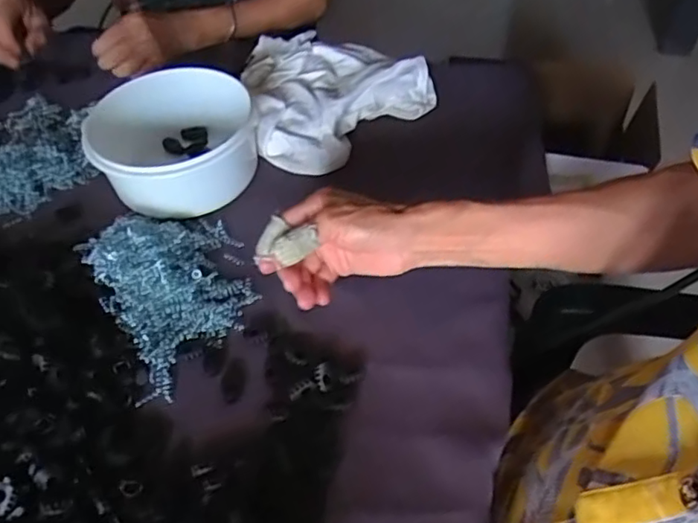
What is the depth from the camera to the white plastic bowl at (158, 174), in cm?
58.7
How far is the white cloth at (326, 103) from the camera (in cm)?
67.4
